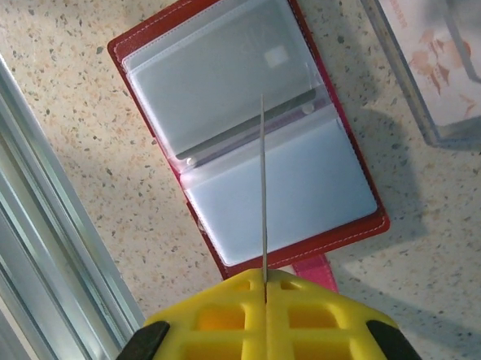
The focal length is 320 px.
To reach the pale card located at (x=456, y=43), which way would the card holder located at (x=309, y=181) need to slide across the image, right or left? Right
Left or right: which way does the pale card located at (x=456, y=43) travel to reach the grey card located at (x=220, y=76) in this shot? Left
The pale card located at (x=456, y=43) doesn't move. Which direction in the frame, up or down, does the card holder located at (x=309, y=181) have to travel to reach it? Up
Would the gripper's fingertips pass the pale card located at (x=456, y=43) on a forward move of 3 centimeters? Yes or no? No
